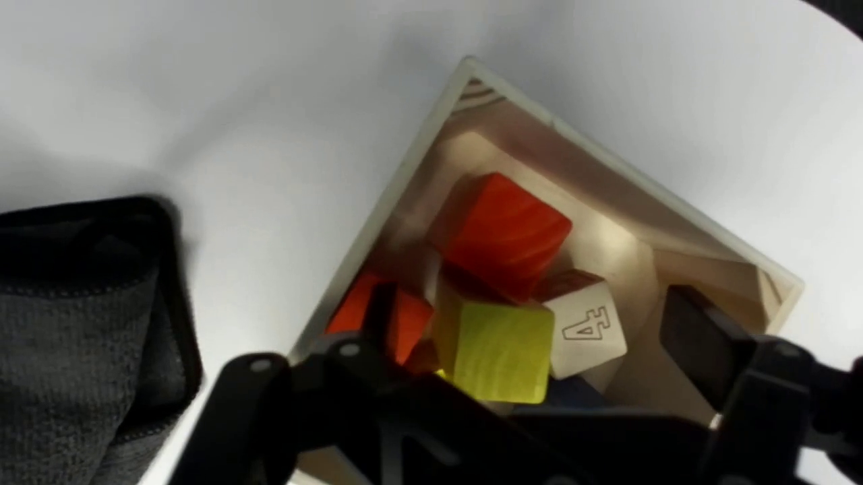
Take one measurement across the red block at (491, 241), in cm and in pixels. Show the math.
True size ≈ 3.0 cm
Endpoints: (472, 274), (524, 190)
Size in pixels = √((524 - 472)² + (274 - 190)²) = 99 px
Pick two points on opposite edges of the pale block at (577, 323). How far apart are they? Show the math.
True size ≈ 4.0 cm
Endpoints: (562, 273), (591, 367)
Size in pixels = √((591 - 562)² + (367 - 273)²) = 98 px
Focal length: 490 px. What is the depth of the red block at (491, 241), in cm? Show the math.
Distance from the camera = focal length · true size / size in pixels = 490 · 3.0 / 99 = 14.8 cm
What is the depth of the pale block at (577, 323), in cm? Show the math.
Distance from the camera = focal length · true size / size in pixels = 490 · 4.0 / 98 = 20.0 cm
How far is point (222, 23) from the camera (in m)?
0.188
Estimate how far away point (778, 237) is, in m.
0.227
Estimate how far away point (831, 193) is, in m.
0.228
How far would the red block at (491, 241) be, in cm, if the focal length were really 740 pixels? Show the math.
Distance from the camera = focal length · true size / size in pixels = 740 · 3.0 / 99 = 22.4 cm
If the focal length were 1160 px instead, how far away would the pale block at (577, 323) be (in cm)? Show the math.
Distance from the camera = focal length · true size / size in pixels = 1160 · 4.0 / 98 = 47.3 cm
